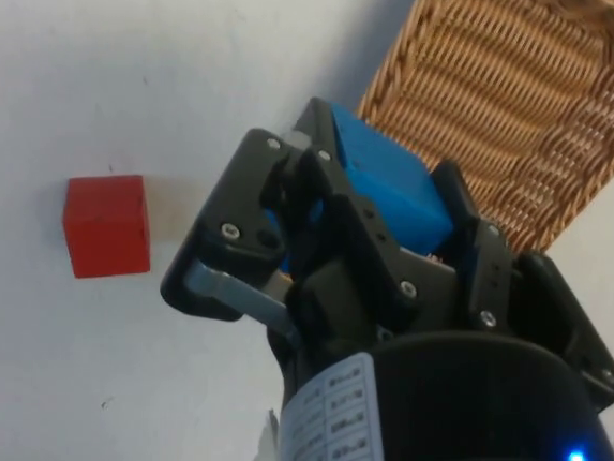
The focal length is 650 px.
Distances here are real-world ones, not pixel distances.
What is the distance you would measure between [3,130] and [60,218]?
0.07 metres

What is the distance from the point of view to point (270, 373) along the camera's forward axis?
0.60 meters

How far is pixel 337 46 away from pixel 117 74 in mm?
139

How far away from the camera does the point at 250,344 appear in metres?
0.57

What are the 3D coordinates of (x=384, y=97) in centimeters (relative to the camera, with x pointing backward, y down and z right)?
(-38.1, -7.7, 4.5)

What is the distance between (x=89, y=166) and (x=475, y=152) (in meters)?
0.27

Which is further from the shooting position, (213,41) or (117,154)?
(117,154)

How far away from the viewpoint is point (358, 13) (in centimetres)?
41.3

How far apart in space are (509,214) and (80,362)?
36.8cm

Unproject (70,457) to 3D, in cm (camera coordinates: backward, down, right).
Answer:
(-62.0, 21.7, -22.7)

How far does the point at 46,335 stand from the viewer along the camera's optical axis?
52.2cm

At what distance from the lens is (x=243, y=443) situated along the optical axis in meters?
0.66

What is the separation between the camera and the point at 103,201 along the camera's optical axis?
0.42 metres

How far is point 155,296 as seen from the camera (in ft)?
1.71

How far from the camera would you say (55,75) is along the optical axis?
0.40 metres

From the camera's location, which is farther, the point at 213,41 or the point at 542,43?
the point at 542,43

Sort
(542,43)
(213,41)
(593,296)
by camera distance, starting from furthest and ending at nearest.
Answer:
(593,296) > (542,43) > (213,41)
